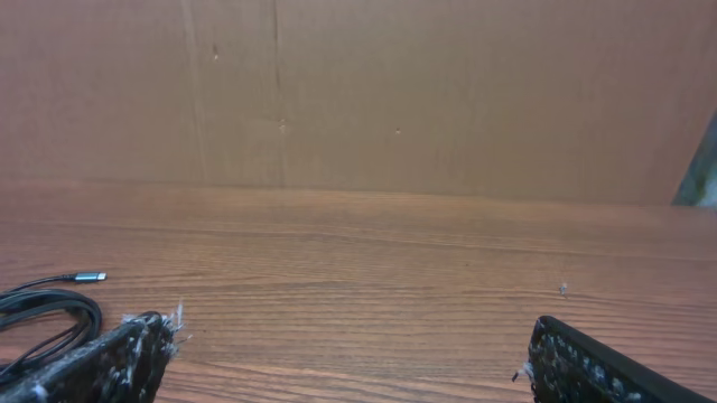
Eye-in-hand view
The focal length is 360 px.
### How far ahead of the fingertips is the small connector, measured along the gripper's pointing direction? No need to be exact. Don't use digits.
Twenty-six centimetres

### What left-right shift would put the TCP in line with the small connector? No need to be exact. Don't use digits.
Thirty-one centimetres to the left

